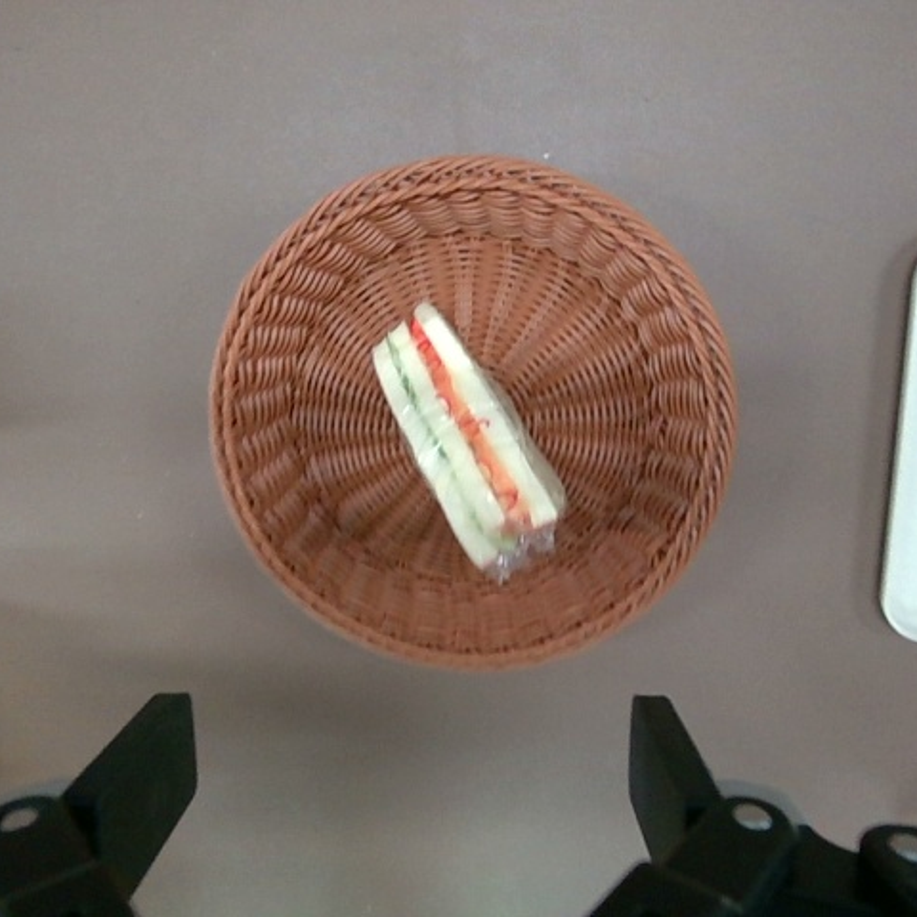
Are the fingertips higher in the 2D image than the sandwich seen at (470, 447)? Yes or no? No.
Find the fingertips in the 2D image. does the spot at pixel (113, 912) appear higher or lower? In the 2D image, the spot at pixel (113, 912) appears lower than the fingertips.
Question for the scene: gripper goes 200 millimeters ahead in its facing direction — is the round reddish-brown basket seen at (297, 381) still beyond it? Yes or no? yes
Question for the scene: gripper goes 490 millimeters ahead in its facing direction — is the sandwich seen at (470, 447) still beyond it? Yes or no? no
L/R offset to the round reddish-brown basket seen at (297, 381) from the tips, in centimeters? It comes to 9.3 centimeters to the left.
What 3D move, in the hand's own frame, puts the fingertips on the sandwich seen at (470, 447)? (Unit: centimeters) Move 1.2 centimeters to the right, 2.7 centimeters up and 21.5 centimeters forward.
